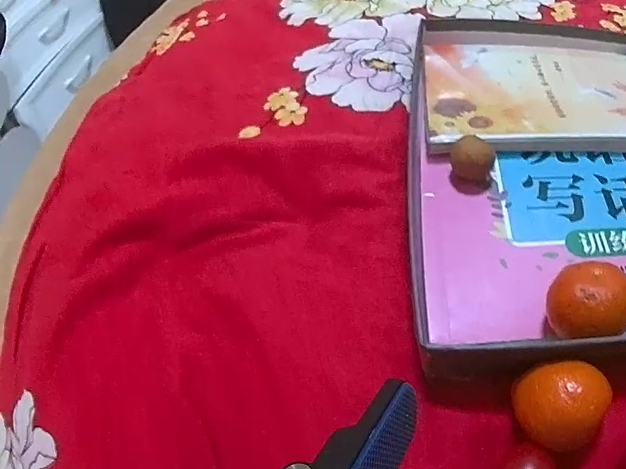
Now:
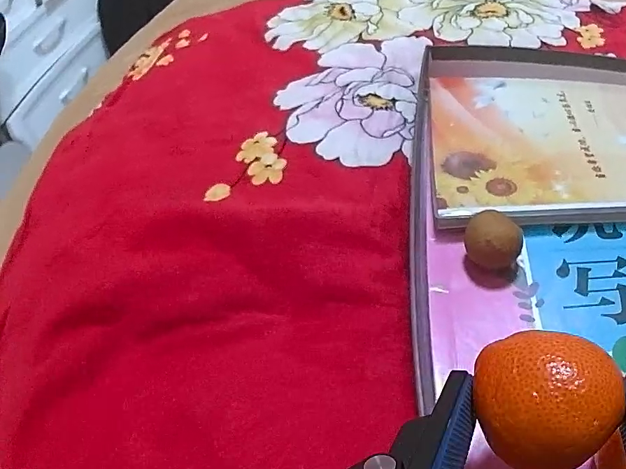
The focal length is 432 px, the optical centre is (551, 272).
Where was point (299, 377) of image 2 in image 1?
[316, 260]
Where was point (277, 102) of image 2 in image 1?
[296, 65]
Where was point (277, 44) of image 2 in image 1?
[291, 20]
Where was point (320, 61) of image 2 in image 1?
[330, 34]
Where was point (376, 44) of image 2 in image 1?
[378, 19]
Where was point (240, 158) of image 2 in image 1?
[267, 107]
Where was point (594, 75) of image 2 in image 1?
[563, 42]
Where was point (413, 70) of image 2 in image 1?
[409, 41]
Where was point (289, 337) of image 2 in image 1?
[309, 234]
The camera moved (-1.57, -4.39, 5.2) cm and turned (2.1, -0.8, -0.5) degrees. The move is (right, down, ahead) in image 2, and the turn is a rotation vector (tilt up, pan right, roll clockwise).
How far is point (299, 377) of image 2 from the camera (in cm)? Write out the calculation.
Same point in image 1: (316, 260)
Lens distortion: too large to triangulate
Depth by eye ≈ 15.5 cm
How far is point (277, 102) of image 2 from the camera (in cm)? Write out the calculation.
Same point in image 1: (296, 65)
Lens distortion: too large to triangulate
Depth by eye ≈ 23.5 cm
